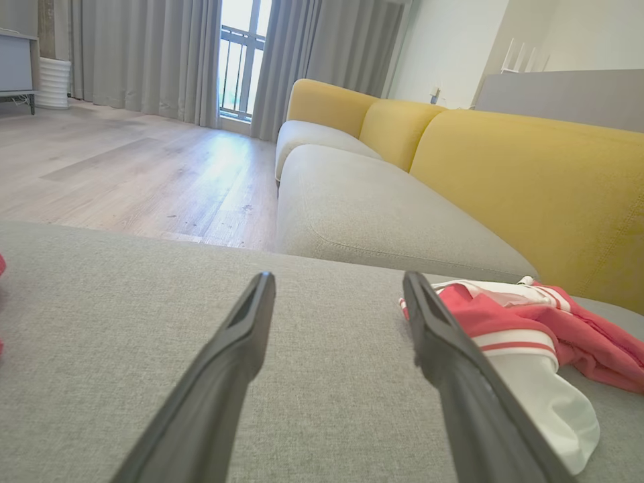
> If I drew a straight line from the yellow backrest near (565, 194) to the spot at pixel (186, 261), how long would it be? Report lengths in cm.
~82.1 cm
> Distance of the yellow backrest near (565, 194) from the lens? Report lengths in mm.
~734 mm
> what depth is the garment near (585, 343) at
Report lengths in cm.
~26.8 cm
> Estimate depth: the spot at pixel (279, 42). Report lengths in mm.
~3187 mm
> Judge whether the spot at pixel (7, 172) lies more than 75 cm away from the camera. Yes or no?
Yes
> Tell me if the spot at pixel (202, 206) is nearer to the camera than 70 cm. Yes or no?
No
